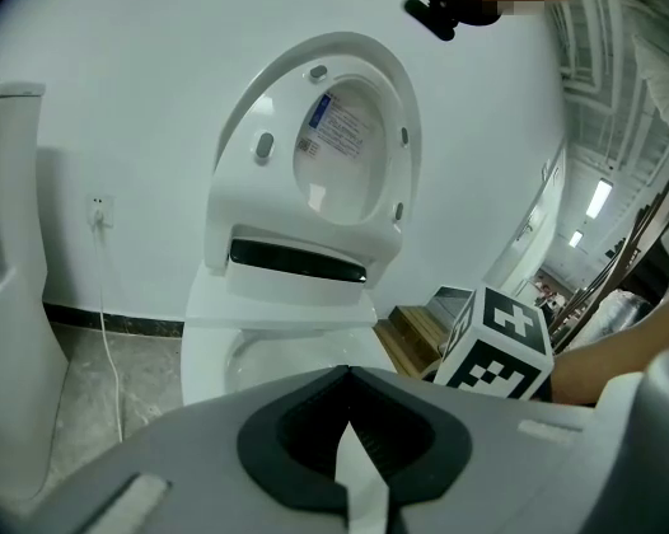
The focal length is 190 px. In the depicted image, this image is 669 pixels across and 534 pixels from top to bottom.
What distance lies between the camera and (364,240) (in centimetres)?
39.0

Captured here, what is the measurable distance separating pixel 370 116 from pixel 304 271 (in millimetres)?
381

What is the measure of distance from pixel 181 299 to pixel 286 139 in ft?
1.91

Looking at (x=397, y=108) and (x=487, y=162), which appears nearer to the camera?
(x=397, y=108)

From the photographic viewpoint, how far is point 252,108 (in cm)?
22.8

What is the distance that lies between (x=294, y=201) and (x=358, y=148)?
23.0 cm

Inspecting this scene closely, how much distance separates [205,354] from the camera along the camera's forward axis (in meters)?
0.24

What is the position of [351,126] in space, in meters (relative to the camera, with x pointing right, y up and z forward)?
(0.034, 0.312, 0.374)

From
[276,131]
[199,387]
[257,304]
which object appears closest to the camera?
[199,387]

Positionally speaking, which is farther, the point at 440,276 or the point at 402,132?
the point at 440,276

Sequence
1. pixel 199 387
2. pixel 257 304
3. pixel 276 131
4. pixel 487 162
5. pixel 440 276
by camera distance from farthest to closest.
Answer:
pixel 440 276, pixel 487 162, pixel 257 304, pixel 276 131, pixel 199 387

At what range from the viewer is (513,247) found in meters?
1.67

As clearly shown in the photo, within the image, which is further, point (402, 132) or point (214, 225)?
point (402, 132)

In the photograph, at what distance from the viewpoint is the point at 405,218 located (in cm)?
41.9

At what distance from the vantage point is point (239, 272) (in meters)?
0.31

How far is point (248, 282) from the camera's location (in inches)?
12.63

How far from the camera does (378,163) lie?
0.40 metres

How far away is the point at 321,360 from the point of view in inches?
18.23

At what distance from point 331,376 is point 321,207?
14.30 inches

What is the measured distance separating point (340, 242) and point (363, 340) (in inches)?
9.47

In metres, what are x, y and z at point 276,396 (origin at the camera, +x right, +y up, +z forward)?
(-0.024, -0.052, 0.067)

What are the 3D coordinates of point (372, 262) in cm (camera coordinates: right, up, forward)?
(9.0, 1.1, 45.4)

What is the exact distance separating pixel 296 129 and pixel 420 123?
0.32 meters
